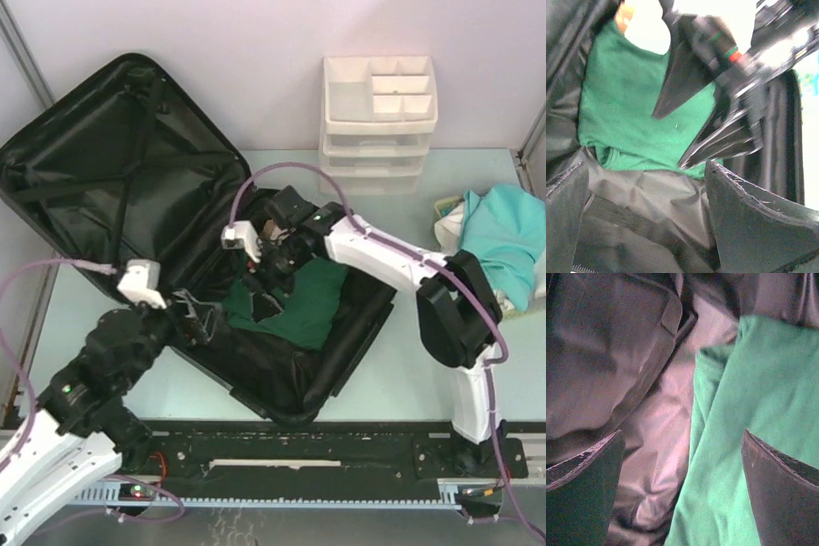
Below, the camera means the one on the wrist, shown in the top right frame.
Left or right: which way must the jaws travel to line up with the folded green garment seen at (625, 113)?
left

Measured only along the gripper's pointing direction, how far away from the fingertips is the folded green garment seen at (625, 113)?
17.3 cm

